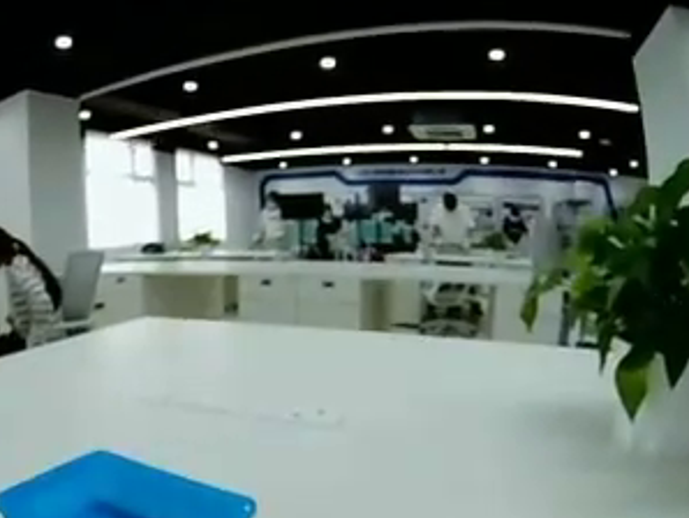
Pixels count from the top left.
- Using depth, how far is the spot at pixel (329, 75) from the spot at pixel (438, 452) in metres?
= 4.61
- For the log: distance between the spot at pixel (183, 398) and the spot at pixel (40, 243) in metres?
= 3.62
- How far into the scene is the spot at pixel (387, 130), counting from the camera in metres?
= 5.51
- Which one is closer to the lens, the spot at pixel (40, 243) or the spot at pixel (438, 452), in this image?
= spot at pixel (438, 452)
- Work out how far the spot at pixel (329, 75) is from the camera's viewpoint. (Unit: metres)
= 4.66
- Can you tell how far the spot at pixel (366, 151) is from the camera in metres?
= 5.58
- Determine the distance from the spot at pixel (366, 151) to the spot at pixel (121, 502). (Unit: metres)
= 5.45
